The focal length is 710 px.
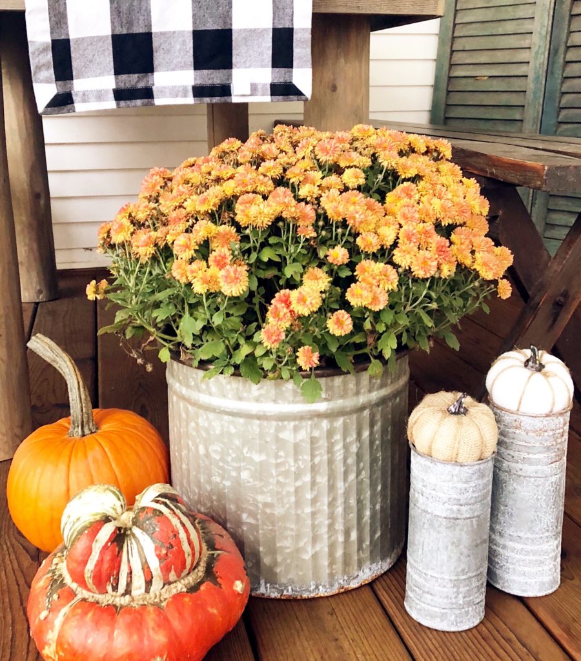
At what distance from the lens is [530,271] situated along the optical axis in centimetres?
145

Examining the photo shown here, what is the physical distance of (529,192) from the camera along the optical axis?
275 centimetres

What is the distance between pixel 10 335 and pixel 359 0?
881 millimetres

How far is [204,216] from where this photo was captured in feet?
3.10

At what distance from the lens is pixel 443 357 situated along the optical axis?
203 cm

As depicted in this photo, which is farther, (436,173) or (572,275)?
(572,275)

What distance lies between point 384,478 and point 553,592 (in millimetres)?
297

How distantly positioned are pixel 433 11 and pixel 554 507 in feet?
2.84

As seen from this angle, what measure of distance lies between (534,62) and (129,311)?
7.32 feet

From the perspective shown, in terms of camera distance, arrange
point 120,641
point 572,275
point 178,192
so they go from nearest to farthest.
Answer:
1. point 120,641
2. point 178,192
3. point 572,275

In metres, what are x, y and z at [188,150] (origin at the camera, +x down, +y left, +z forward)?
(-0.73, 0.41, 2.86)

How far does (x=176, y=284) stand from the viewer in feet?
3.04

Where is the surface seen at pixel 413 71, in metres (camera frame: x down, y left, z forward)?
(-1.11, -0.53, 3.03)

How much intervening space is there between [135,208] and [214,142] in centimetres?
125

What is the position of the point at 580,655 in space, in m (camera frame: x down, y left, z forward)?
(0.42, -0.38, 0.92)

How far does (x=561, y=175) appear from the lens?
115 centimetres

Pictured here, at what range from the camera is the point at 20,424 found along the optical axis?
139 cm

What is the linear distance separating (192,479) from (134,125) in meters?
2.07

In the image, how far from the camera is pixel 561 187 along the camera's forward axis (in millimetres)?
1170

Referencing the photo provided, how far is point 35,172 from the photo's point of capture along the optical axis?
2.31 meters

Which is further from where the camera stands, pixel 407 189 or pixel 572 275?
pixel 572 275

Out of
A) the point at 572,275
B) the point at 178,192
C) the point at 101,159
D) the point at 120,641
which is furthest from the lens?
the point at 101,159

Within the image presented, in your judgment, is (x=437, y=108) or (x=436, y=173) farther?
(x=437, y=108)
